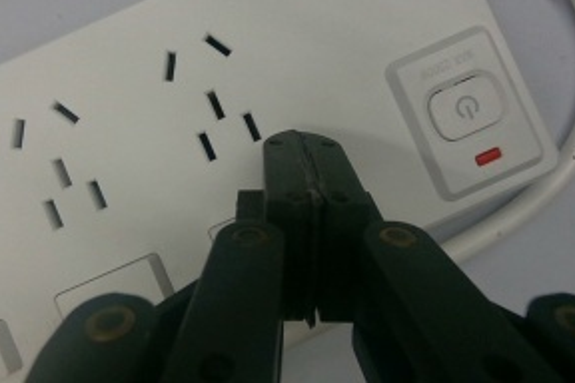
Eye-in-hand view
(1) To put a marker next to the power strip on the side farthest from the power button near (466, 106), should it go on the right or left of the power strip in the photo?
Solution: left
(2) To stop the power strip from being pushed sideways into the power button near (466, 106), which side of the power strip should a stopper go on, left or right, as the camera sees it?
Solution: right
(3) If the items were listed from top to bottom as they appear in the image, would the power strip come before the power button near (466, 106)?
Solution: no
